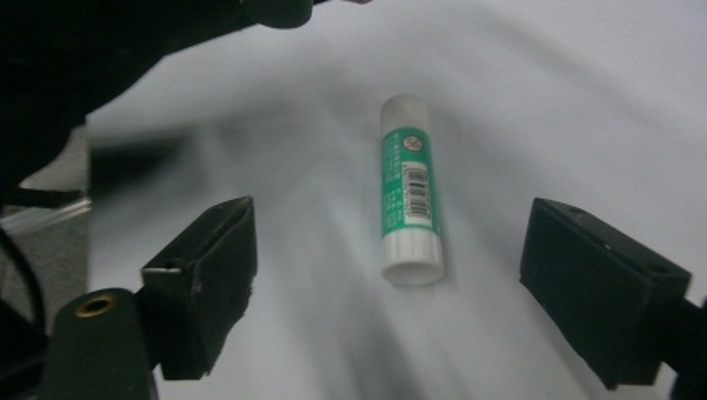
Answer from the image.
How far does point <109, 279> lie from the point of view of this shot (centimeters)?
17.5 cm
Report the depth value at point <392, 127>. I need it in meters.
0.179 m
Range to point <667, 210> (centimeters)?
16.2 cm
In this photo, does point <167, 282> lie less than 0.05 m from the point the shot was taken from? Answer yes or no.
no
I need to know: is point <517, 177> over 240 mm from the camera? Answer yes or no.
no
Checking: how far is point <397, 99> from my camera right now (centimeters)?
19.1 cm
